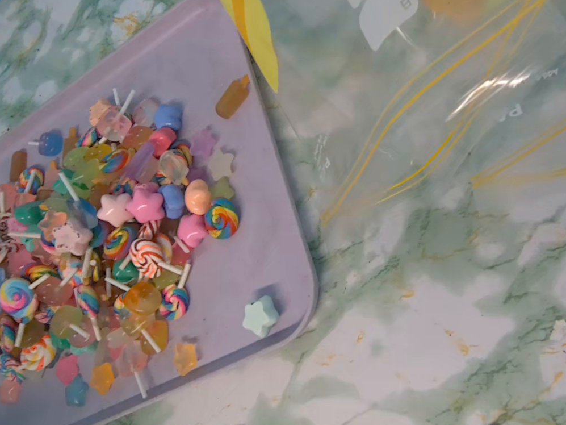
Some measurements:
Prompt: Q: distance between point (448, 392) and point (421, 200)?
[1] 18.2 in
[2] 2.0 in
[3] 4.1 in
[4] 8.7 in
Response: 3

Prompt: Please verify whether the lens is less than 20 in from point (108, 402).
[1] No
[2] Yes
Response: 2

Prompt: How far is it from point (565, 137) over to point (108, 402)?
[1] 28.0 in
[2] 14.0 in
[3] 56.1 in
Response: 2

Prompt: Point (16, 226) — depth?
[1] 13.2 in
[2] 27.6 in
Response: 1

Prompt: Which object has the greater depth, point (469, 295) or point (147, 16)?
[1] point (147, 16)
[2] point (469, 295)
Response: 1

Prompt: Find the distance between point (448, 392) and the camera.
[1] 12.0 in
[2] 7.7 in
[3] 18.7 in
Response: 2

Prompt: I'd like to know the distance between point (147, 16) and point (469, 295).
[1] 6.0 in
[2] 21.0 in
[3] 9.1 in
[4] 13.9 in
Response: 4

